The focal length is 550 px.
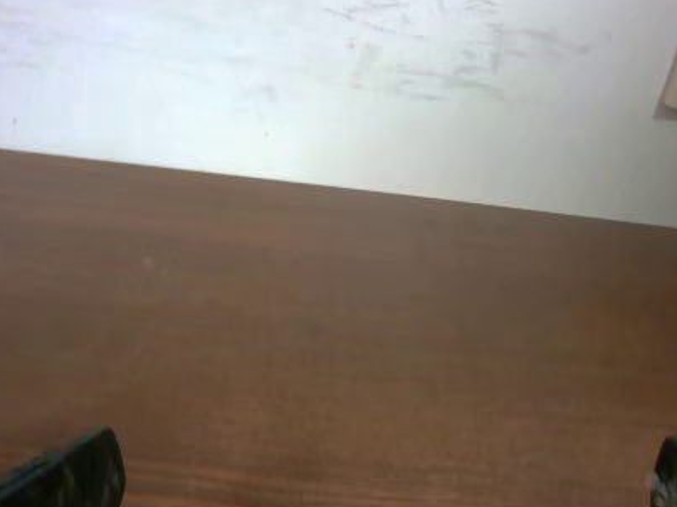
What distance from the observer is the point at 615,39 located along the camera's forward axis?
0.526 meters

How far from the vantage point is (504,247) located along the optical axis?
539mm

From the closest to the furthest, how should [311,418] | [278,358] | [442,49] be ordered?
[311,418]
[278,358]
[442,49]

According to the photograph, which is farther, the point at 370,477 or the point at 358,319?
the point at 358,319

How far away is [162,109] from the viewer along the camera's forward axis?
0.595 metres

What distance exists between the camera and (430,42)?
543mm

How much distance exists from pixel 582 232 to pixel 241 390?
1.407ft

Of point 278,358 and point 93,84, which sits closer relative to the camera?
point 278,358

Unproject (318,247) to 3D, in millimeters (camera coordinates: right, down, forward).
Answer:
(-17, -5, 505)

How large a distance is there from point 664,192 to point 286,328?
48.0cm

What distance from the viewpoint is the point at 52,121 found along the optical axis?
1.998 feet

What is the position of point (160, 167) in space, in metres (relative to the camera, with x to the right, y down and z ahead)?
(-0.195, -0.095, 0.627)

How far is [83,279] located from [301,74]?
289mm

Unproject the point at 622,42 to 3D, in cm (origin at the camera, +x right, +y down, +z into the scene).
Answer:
(28.6, -21.3, 52.7)

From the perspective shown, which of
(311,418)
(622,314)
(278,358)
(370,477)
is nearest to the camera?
(370,477)

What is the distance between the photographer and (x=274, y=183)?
622mm

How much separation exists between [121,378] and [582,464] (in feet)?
0.922

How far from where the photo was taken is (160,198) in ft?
1.841

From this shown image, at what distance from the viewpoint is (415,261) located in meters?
0.499

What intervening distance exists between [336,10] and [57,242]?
32.9 centimetres

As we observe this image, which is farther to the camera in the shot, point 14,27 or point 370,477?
point 14,27

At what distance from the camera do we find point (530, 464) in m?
0.305

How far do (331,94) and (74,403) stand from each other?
1.261ft
